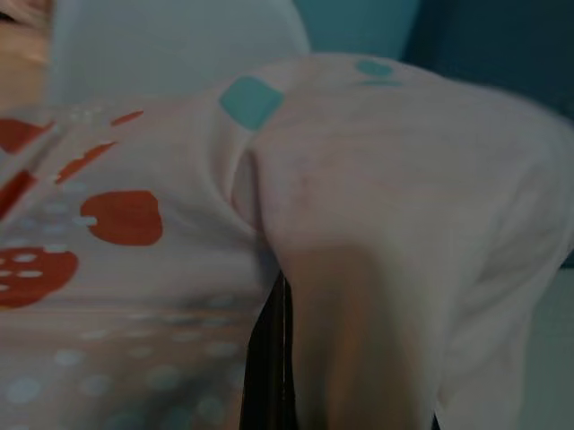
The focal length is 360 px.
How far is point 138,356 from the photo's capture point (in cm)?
10.0

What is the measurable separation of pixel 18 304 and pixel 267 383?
3.55 inches

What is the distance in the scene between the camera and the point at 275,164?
0.330 feet

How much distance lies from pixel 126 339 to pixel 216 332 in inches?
1.00

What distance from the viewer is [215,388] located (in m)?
0.093

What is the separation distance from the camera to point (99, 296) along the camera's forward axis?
0.112 m

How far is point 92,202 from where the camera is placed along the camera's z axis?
0.120 metres

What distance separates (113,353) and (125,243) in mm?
33

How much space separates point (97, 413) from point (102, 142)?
0.281 ft

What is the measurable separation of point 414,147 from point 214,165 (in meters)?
0.057

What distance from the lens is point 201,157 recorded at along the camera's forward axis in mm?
111

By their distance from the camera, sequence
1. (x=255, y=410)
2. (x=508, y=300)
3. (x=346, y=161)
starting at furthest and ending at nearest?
(x=508, y=300), (x=346, y=161), (x=255, y=410)

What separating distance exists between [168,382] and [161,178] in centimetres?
5.8

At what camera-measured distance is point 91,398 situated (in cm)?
9.2

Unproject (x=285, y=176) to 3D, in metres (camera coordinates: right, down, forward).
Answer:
(0.000, -0.009, 0.097)

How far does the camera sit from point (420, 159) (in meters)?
0.088

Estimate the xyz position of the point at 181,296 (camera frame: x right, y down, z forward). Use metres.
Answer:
(-0.031, 0.026, 0.111)

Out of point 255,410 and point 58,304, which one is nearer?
point 255,410

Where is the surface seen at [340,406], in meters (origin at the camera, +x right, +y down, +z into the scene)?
(0.010, 0.035, 0.065)

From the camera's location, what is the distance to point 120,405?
3.58 inches

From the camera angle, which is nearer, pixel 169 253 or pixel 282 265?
pixel 282 265

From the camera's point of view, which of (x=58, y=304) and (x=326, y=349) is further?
(x=58, y=304)

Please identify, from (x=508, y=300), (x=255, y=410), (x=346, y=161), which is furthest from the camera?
(x=508, y=300)
